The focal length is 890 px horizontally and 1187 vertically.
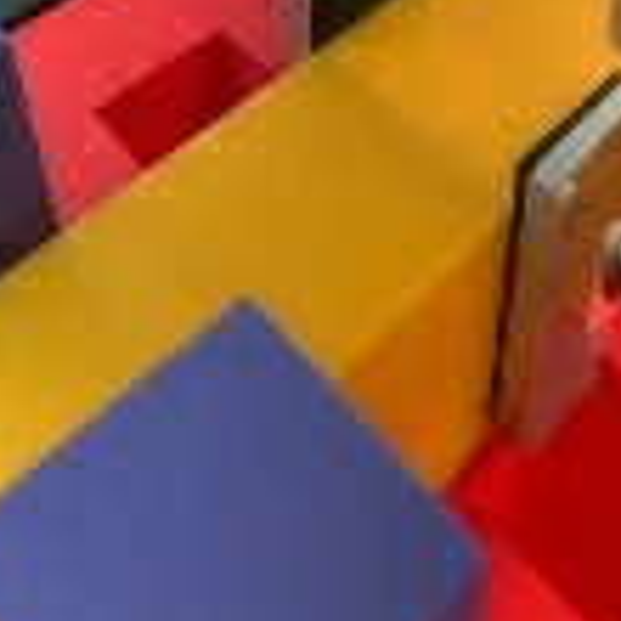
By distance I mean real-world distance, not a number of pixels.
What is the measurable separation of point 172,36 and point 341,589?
0.16 metres

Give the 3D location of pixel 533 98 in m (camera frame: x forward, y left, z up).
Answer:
(0.125, -0.031, 0.022)

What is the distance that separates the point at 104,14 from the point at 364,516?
0.17 meters

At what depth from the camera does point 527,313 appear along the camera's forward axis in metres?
0.12

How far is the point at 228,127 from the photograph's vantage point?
124 millimetres

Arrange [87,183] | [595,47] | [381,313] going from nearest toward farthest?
1. [381,313]
2. [595,47]
3. [87,183]

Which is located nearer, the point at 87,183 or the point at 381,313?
the point at 381,313

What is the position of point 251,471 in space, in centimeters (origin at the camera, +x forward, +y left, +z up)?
(6.9, 0.4, -0.9)

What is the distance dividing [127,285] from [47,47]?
0.11 metres

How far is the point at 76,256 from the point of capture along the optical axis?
0.11 meters

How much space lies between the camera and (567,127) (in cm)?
11.7

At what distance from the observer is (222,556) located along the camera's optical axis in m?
0.06

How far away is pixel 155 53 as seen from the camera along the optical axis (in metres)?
0.20

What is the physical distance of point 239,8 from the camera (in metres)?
0.21

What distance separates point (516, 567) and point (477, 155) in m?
0.04

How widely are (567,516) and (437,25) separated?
0.252 ft

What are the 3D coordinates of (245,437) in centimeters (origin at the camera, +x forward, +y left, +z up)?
(7.1, 0.5, -0.8)

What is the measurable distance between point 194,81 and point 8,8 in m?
0.12

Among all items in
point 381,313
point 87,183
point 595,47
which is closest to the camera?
point 381,313

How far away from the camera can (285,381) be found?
0.07 m

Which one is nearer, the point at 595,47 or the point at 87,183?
the point at 595,47

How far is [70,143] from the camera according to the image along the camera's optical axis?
0.619 feet
